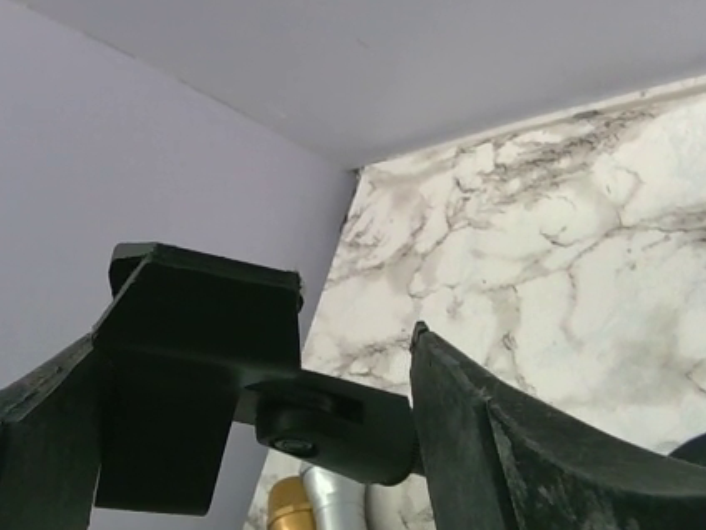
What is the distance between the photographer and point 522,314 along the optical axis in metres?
0.425

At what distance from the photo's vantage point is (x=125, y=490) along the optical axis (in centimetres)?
14.2

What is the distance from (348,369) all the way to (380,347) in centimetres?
4.2

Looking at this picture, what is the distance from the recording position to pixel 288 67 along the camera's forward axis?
21.07 inches

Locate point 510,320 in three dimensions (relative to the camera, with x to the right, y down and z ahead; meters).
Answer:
(0.100, 0.036, 0.431)

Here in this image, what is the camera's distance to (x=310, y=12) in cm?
44.7

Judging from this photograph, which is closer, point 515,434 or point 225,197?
point 515,434

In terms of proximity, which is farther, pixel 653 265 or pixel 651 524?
pixel 653 265

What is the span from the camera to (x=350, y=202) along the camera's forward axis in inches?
27.96

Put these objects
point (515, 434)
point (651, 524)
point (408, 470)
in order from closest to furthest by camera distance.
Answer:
point (651, 524), point (515, 434), point (408, 470)

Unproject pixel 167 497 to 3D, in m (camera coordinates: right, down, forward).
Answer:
(-0.043, 0.054, 0.147)

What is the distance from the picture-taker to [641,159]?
0.397 m

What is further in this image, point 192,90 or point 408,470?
point 192,90

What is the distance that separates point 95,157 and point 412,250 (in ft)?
0.968

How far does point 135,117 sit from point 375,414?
0.505 metres

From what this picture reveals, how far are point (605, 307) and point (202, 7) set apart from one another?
34.6 centimetres

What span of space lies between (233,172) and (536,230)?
0.321 metres

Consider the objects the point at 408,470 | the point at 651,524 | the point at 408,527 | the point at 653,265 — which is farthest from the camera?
the point at 408,527

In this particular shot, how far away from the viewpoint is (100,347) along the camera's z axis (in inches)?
5.23

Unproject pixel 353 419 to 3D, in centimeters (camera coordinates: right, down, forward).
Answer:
(0.0, 3.9, 16.7)

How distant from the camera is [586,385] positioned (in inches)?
14.50

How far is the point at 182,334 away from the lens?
0.455ft

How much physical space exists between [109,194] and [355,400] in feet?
1.574
